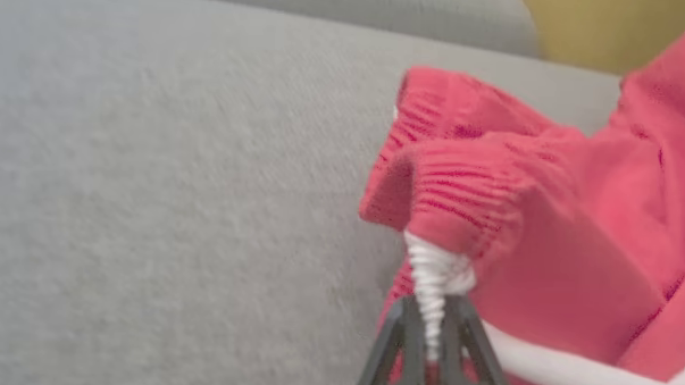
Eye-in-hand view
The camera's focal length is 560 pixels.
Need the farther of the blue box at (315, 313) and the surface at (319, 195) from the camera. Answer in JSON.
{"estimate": null}

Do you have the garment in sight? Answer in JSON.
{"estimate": true}

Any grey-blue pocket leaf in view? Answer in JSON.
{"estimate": false}

